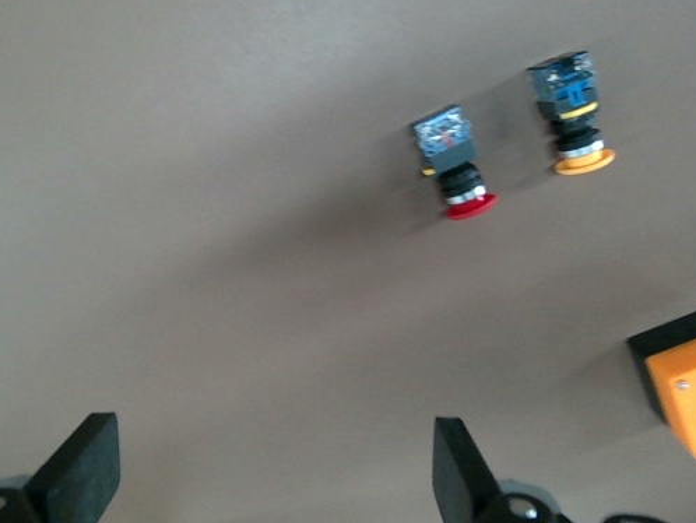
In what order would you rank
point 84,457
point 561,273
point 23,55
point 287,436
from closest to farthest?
point 84,457, point 23,55, point 561,273, point 287,436

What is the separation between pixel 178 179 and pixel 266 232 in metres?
0.080

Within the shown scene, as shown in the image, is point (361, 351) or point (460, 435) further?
point (361, 351)

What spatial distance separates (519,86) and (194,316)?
0.311 m

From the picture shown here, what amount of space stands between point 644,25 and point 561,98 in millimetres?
87

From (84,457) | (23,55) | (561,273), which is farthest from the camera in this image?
(561,273)

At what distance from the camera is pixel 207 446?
1.618ft

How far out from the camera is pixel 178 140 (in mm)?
400

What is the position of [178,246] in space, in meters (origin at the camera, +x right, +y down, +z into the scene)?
(-0.137, -0.012, 0.428)

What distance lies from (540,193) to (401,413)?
0.220 meters

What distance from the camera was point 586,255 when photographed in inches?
17.28

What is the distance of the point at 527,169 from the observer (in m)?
0.415

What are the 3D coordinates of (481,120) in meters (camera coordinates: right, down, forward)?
(0.098, -0.104, 0.401)

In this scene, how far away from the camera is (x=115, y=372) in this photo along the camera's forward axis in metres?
0.466

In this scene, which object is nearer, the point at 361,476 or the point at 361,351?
the point at 361,351

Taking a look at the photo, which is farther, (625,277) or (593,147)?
(625,277)

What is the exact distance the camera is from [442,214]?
425mm

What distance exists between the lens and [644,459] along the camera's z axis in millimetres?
506

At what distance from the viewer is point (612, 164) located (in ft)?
1.360

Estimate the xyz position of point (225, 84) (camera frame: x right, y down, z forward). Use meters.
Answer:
(-0.090, -0.130, 0.387)

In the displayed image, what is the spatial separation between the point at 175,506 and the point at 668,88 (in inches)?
21.58

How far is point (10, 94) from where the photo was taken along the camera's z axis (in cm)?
38.4

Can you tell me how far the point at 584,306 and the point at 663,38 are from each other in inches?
8.22
